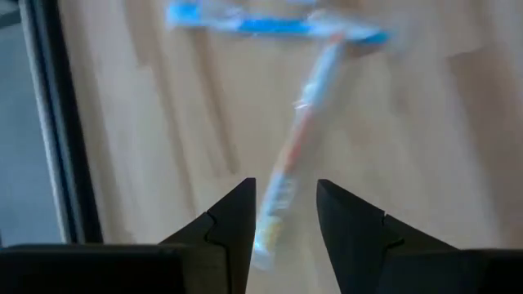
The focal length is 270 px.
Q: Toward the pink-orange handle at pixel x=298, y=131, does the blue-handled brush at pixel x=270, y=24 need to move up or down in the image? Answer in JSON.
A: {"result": "down"}
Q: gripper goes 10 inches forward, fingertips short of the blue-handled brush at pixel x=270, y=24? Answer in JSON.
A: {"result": false}
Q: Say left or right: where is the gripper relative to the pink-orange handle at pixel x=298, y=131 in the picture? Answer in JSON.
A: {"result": "left"}
